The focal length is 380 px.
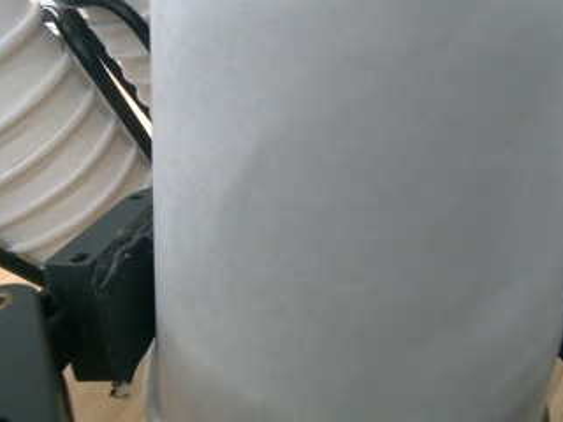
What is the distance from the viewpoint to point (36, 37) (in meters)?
0.14

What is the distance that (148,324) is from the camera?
81 mm

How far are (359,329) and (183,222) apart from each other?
0.03m

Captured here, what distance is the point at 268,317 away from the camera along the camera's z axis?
2.16 inches

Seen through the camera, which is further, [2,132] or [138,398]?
[138,398]

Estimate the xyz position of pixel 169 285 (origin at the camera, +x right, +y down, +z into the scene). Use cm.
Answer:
(-1.8, 1.2, 6.5)

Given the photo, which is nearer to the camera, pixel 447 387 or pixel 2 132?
pixel 447 387

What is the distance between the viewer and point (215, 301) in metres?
0.06

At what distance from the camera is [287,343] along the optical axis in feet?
0.18

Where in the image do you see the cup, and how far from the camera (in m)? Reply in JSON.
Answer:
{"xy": [365, 192], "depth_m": 0.046}

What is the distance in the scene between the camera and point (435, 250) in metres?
0.05

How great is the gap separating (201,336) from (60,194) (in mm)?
121

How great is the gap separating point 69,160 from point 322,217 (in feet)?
0.45

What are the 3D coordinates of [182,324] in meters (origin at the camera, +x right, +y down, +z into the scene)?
(-0.016, 0.019, 0.065)

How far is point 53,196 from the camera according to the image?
0.500 feet

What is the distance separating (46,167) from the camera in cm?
14.8

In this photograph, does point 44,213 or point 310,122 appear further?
point 44,213
